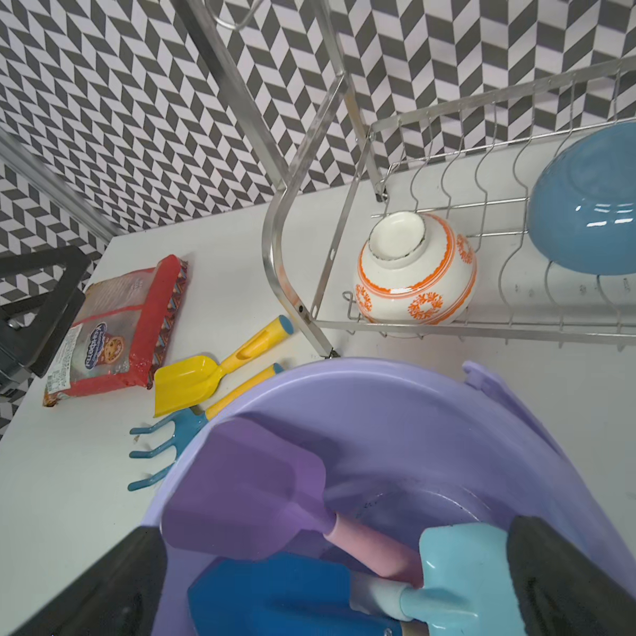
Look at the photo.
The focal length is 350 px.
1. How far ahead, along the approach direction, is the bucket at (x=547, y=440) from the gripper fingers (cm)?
Around 3.5cm
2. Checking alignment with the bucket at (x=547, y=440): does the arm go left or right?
Right
